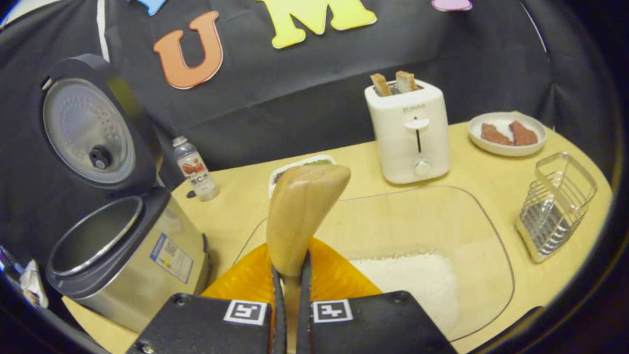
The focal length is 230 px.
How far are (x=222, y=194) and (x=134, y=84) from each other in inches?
27.56

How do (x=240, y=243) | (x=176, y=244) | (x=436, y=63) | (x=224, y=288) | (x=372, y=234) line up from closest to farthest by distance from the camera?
(x=224, y=288), (x=176, y=244), (x=372, y=234), (x=240, y=243), (x=436, y=63)

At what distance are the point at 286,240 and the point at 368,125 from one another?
0.640 meters

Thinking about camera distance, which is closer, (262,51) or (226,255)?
(226,255)

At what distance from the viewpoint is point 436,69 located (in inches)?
21.14

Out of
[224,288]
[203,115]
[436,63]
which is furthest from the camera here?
[203,115]

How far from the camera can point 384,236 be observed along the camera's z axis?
0.938 feet

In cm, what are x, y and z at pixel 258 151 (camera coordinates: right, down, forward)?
(-19.2, -10.0, 74.3)

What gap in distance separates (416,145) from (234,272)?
314 mm

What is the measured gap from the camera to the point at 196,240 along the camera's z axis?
247mm

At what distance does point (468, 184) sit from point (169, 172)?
1052mm

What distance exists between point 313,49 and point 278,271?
67.7 cm

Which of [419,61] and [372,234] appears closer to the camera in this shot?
[372,234]

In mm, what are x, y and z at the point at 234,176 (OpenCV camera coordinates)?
(-246, 2, 654)

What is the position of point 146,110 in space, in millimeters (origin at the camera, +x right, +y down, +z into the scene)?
(-685, -296, 674)

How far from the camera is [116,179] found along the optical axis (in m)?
0.219

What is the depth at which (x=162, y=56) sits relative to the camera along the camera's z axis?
0.577 m

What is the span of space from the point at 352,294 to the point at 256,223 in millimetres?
340

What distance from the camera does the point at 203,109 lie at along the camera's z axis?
681 mm

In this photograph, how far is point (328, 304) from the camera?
0.067 m

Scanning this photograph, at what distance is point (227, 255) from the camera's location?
319mm

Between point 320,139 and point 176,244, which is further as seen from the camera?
point 320,139

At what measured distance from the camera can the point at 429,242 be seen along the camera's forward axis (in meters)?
0.246
